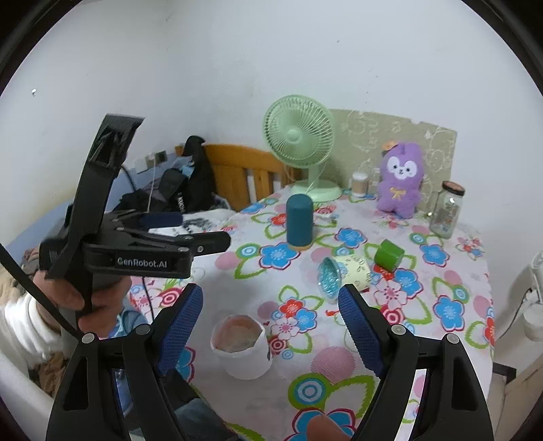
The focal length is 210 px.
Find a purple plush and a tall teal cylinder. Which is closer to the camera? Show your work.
Purple plush: at (401, 178), depth: about 47.9 cm
Tall teal cylinder: at (299, 221), depth: about 40.1 cm
Depths: 40.1 < 47.9
Closer to the camera: tall teal cylinder
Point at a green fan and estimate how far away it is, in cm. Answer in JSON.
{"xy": [300, 142], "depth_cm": 51.4}
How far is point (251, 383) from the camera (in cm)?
21.3
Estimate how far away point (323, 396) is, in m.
0.189
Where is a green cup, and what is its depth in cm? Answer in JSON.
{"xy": [390, 254], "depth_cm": 33.7}
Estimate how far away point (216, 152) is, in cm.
102.7
